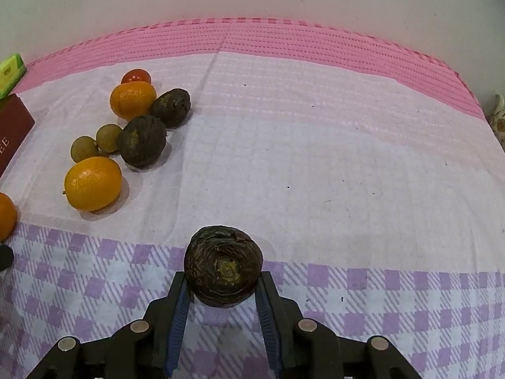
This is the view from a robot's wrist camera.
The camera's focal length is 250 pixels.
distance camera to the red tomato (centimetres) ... 20.3
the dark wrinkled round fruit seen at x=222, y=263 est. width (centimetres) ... 3.5
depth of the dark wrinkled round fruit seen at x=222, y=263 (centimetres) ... 11.0
